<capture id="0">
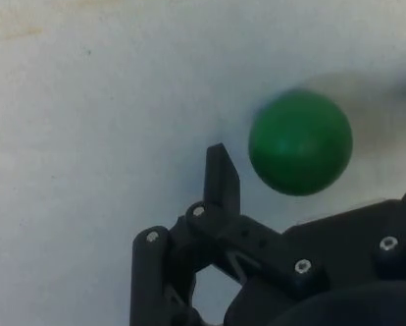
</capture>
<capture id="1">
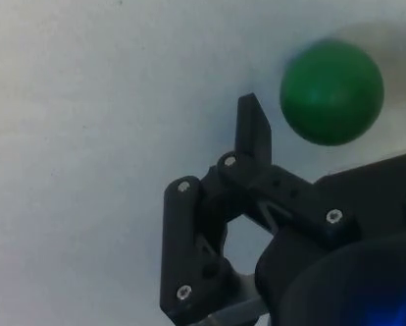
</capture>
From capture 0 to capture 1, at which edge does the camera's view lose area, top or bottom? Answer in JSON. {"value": "top"}
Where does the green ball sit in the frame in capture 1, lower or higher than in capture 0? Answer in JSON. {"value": "higher"}
